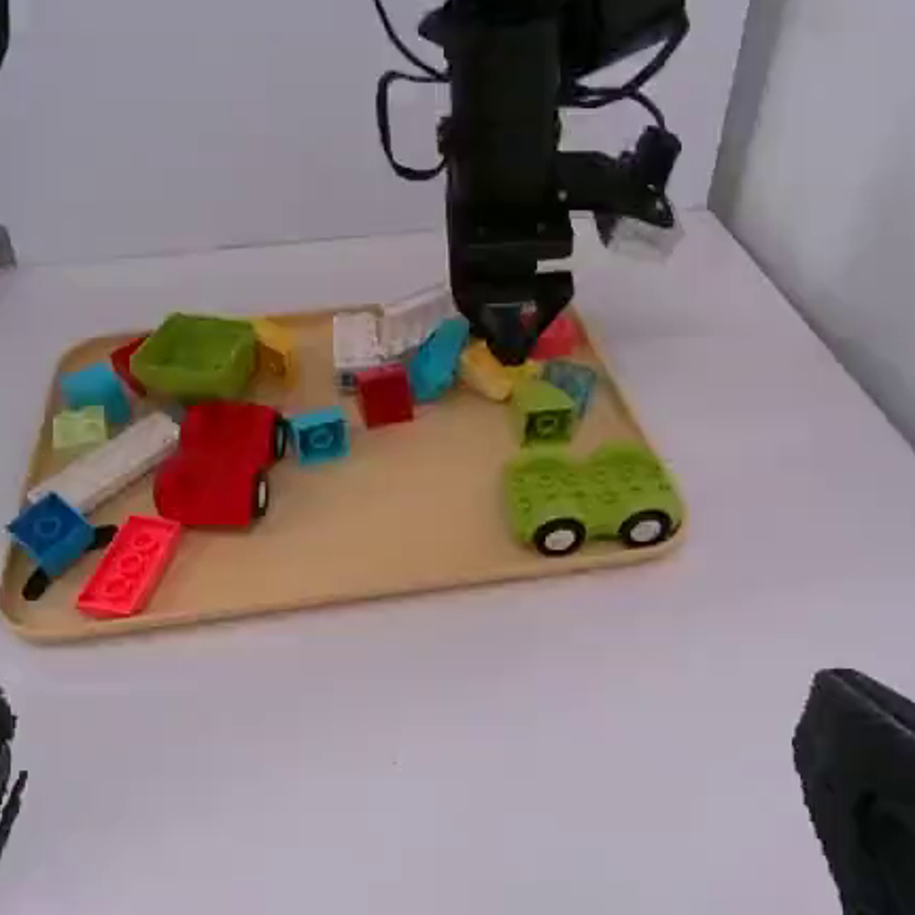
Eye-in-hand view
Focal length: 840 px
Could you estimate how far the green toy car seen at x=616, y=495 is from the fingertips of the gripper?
383 millimetres
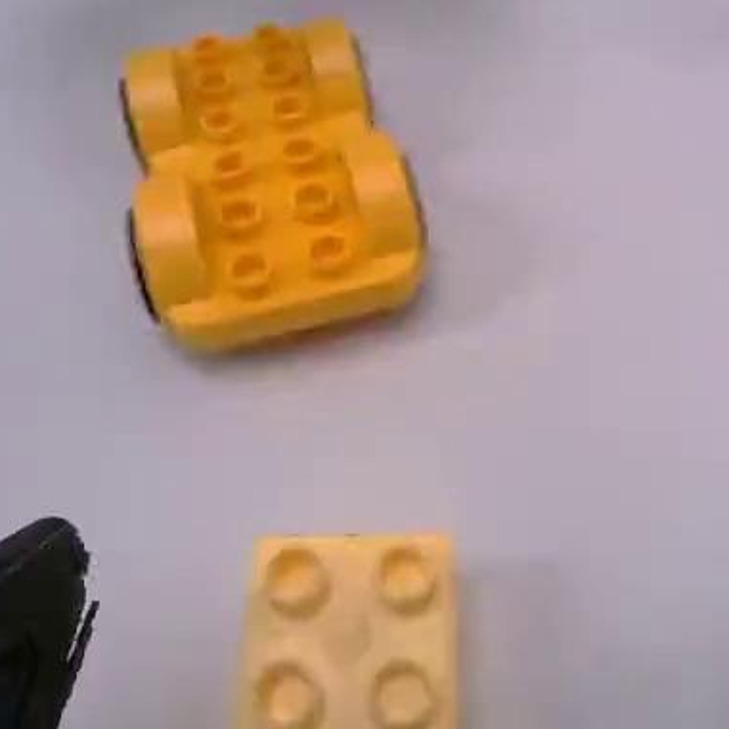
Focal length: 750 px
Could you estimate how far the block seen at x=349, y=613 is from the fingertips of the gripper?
26 millimetres
